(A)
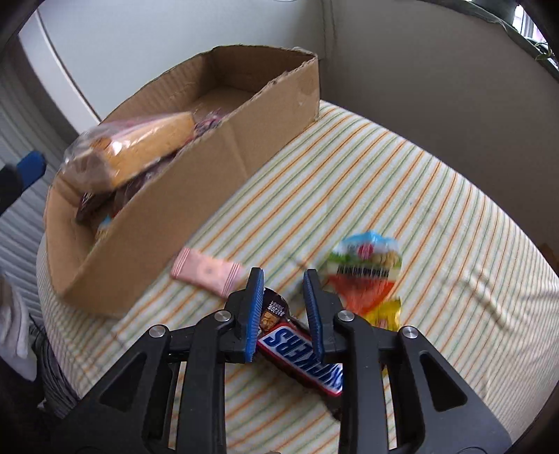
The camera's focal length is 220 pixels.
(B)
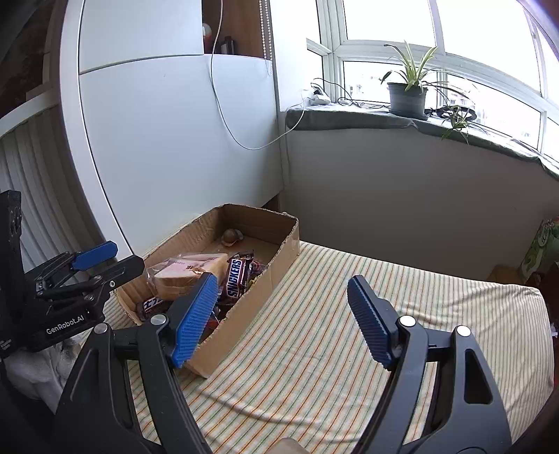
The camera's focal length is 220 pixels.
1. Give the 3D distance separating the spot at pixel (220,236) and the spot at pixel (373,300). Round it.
I'd say 0.35 metres.
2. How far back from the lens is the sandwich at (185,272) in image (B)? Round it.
I'd estimate 0.22 metres.
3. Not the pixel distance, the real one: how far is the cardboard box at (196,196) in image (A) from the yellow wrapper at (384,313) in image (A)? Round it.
~0.13 metres
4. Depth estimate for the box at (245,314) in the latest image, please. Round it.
Its depth is about 0.22 metres.
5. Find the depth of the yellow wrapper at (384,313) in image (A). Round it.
Estimated at 0.10 metres.
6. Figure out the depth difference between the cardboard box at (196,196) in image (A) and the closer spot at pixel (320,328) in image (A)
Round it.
I'd say 0.04 metres.
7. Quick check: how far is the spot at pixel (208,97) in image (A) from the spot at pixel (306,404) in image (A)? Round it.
About 0.31 metres apart.
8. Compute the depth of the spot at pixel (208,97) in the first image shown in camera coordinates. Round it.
It's about 0.22 metres away.
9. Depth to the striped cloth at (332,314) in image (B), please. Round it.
The camera is 0.25 metres from the striped cloth at (332,314) in image (B).
